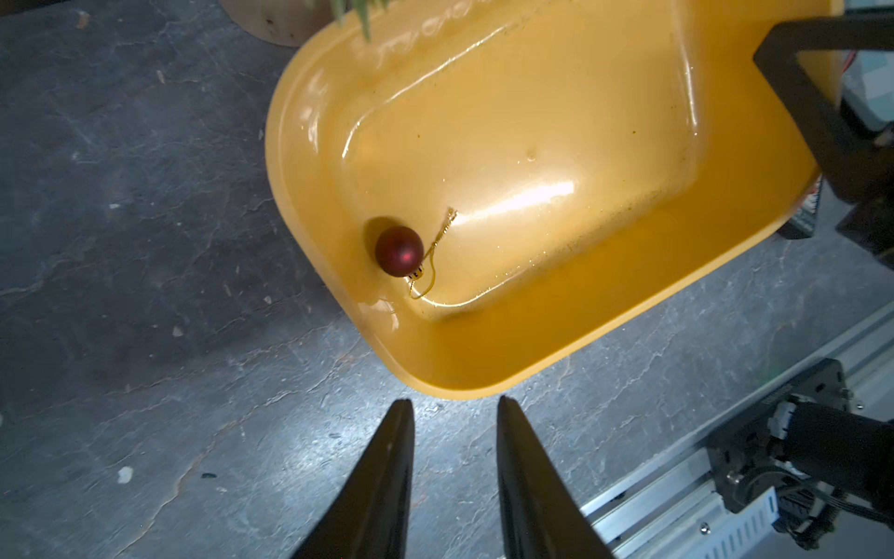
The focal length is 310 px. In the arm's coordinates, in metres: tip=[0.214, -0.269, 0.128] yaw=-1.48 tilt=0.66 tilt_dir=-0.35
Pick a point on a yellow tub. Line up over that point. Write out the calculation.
Yellow tub: at (597, 129)
Spot straight below the gripper: (395, 376)
Gap right in the image ≈ 0.118 m
Gap up in the image ≈ 0.146 m
Image right, in the arm's axes = (cos(yaw), sin(yaw)) = (cos(-1.48), sin(-1.48)) = (0.091, -0.996)
Image up, in the arm's axes = (-sin(yaw), cos(yaw)) = (0.996, 0.091)
Move = gap right × image right + gap up × image up = 0.118 × (0.091, -0.996) + 0.146 × (0.996, 0.091) = (0.156, -0.104) m
New position = tip + move = (0.214, -0.269) + (0.156, -0.104) = (0.370, -0.373) m
Length of the move = √(0.156² + (-0.104)²) = 0.187 m
Already lined up (within 0.02 m)? 0.187 ≥ 0.02, so no
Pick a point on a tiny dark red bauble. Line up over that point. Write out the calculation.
Tiny dark red bauble: at (398, 245)
Spot straight below the gripper: (395, 376)
Gap right in the image ≈ -0.004 m
Gap up in the image ≈ 0.073 m
Image right, in the arm's axes = (cos(yaw), sin(yaw)) = (cos(-1.48), sin(-1.48)) = (0.091, -0.996)
Image up, in the arm's axes = (-sin(yaw), cos(yaw)) = (0.996, 0.091)
Move = gap right × image right + gap up × image up = -0.004 × (0.091, -0.996) + 0.073 × (0.996, 0.091) = (0.072, 0.011) m
New position = tip + move = (0.214, -0.269) + (0.072, 0.011) = (0.286, -0.258) m
Length of the move = √(0.072² + 0.011²) = 0.073 m
Already lined up (within 0.02 m)? 0.073 ≥ 0.02, so no
